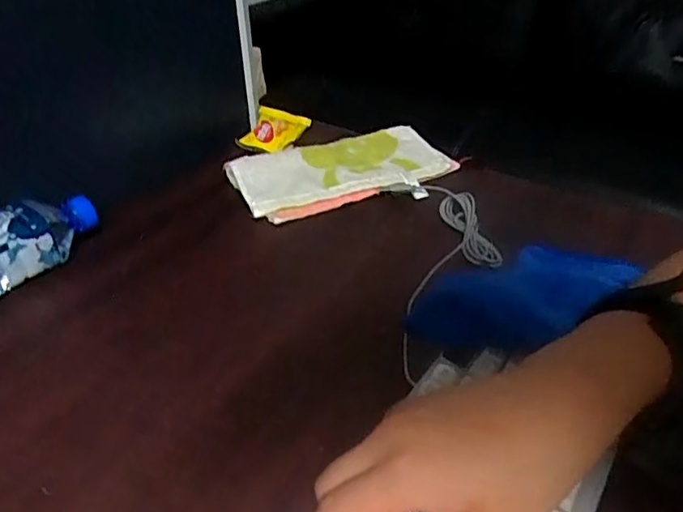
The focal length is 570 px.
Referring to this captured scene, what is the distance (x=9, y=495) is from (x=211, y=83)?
0.502m

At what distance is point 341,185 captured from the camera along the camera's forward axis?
63.1 centimetres

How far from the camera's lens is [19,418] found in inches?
15.74

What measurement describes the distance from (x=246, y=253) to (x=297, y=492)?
0.868 feet

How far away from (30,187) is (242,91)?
0.285 metres

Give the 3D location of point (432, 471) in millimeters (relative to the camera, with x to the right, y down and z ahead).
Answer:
(37, 88, 233)

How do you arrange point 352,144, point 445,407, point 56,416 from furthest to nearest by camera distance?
point 352,144 → point 56,416 → point 445,407

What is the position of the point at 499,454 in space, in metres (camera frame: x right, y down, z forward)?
(0.065, 0.081, 0.234)

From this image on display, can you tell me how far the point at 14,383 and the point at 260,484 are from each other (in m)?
0.211

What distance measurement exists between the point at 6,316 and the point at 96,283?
7.6 centimetres

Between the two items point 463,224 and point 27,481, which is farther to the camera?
point 463,224

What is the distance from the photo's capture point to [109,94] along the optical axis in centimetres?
54.8

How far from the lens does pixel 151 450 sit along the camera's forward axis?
377 mm

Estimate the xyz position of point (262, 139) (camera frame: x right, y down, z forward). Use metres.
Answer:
(-0.097, -0.143, 0.703)

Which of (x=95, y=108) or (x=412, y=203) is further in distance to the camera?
(x=412, y=203)

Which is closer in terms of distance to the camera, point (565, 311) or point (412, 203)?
point (565, 311)

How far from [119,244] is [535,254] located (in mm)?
384

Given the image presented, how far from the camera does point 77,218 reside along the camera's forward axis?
531mm

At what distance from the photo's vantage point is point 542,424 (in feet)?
0.795

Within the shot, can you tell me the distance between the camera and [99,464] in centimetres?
37.1

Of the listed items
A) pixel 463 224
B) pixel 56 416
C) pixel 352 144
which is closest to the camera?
pixel 56 416

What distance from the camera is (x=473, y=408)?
248 mm

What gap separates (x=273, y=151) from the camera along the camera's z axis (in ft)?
2.229
